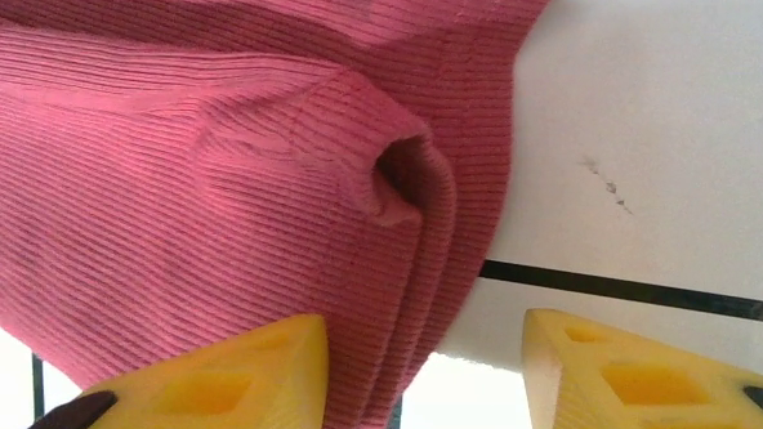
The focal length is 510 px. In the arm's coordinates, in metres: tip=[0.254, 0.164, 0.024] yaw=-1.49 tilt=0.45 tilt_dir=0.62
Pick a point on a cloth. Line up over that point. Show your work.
Cloth: at (262, 34)
Spot straight below the gripper: (430, 326)
Error right in the image ≈ -0.037 m
Error up in the image ≈ 0.059 m
Image right, in the arm's axes = (cos(yaw), sin(yaw)) = (cos(-1.49), sin(-1.49)) = (0.081, -0.997)
Image up, in the arm's axes = (-sin(yaw), cos(yaw)) = (0.997, 0.081)
Move = error right · image right + error up · image up = -0.037 · (0.081, -0.997) + 0.059 · (0.997, 0.081) = (0.056, 0.042) m
New position = tip + move = (0.254, 0.164) + (0.056, 0.042) = (0.310, 0.206) m
Distance to move = √(0.056² + 0.042²) = 0.070 m
Lined up already (within 0.02 m)? 0.070 ≥ 0.02, so no
